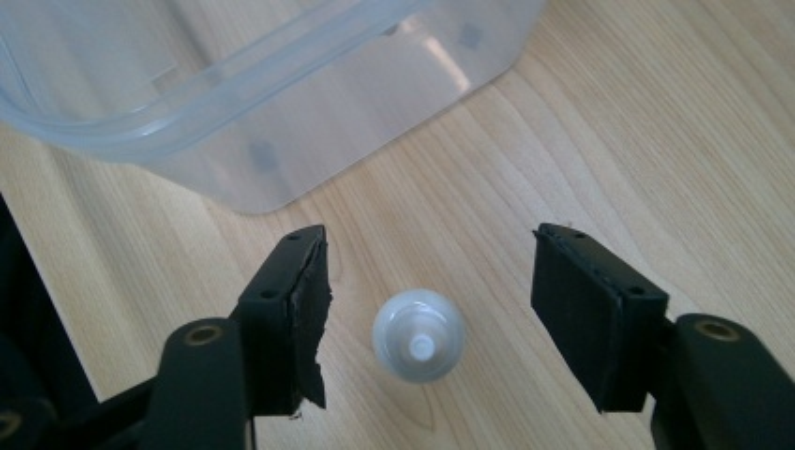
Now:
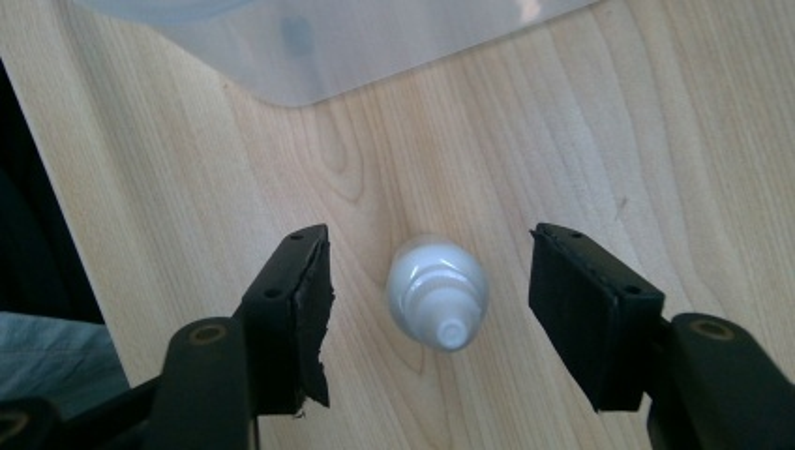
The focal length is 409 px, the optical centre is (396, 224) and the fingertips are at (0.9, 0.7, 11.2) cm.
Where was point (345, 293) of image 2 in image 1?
[345, 365]
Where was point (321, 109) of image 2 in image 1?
[293, 209]
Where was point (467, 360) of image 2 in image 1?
[474, 404]
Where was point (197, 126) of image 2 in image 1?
[190, 247]
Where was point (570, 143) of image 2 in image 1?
[509, 187]
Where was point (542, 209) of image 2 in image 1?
[502, 248]
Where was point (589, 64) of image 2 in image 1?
[505, 124]
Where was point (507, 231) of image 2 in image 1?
[476, 275]
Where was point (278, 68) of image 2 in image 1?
[251, 183]
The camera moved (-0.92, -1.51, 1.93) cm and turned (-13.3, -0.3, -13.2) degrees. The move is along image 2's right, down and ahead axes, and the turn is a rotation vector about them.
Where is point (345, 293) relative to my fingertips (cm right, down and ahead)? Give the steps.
In image 1: (345, 365)
Lens distortion: small
With the camera's turn undone = (345, 365) rotated by (13.3, 0.3, 13.2) degrees = (331, 252)
Parallax in y = 252 - 293 = -41 px
Pixels from centre = 252 - 224 = 28 px
Depth = (focal length * move down - pixels from centre * move ahead) / parallax = (409 * (-1.51) - 28 * 1.93) / (-41) = (-617.59 - 54.04) / (-41) = -671.63 / (-41) = 16.4 cm
Right of the camera = (x - centre x) * depth / focal length = (345 - 396) * 16.4 / 409 = -2.0 cm
Down from the camera = (y - centre y) * depth / focal length = (293 - 224) * 16.4 / 409 = 2.8 cm
From the fingertips = (right, down, depth) - fingertips = (-2.0, 2.8, 16.4) - (0.9, 0.7, 11.2) = (-2.9, 2.1, 5.2) cm
Between the fingers? no
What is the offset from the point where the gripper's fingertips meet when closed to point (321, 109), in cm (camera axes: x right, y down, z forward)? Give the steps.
In image 1: (293, 209)
Lens distortion: small
With the camera's turn undone = (293, 209) rotated by (13.3, 0.3, 13.2) degrees = (308, 88)
Parallax in y = 88 - 109 = -21 px
Pixels from centre = 88 - 224 = -136 px
Depth = (focal length * move down - pixels from centre * move ahead) / parallax = (409 * (-1.51) - (-136) * 1.93) / (-21) = (-617.59 - (-262.48)) / (-21) = -355.11 / (-21) = 16.9 cm
Right of the camera = (x - centre x) * depth / focal length = (321 - 396) * 16.9 / 409 = -3.1 cm
Down from the camera = (y - centre y) * depth / focal length = (109 - 224) * 16.9 / 409 = -4.8 cm
From the fingertips = (right, down, depth) - fingertips = (-3.1, -4.8, 16.9) - (0.9, 0.7, 11.2) = (-4.0, -5.5, 5.7) cm
Between the fingers? no
